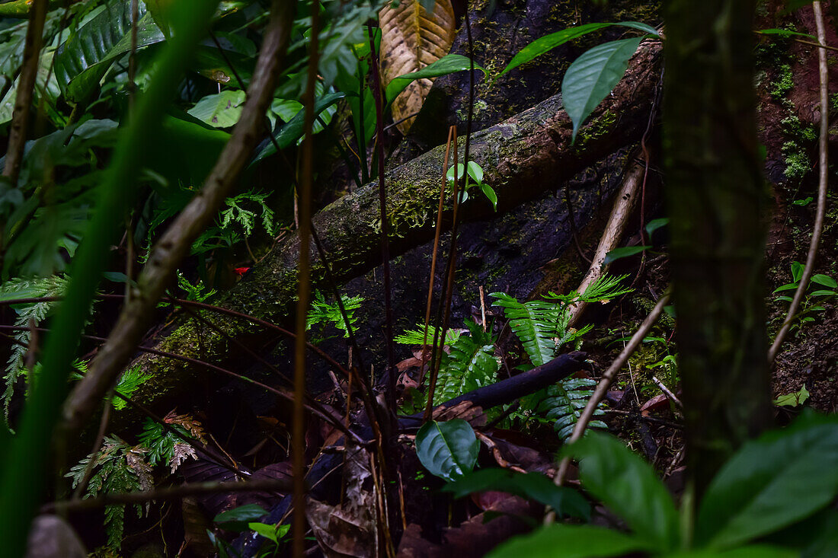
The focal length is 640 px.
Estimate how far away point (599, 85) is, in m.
0.760
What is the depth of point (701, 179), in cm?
52.9
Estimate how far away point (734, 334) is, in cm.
52.8
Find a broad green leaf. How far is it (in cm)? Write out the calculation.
Position in the image: (564, 38)
Opposite edges: (497, 74), (654, 27)
Size in the image = √((654 - 497)² + (74 - 27)²) = 164 px
Actual size ≈ 22.2 cm
Distance = focal length × actual size / size in the image = 640 × 22.2 / 164 = 86.6 cm
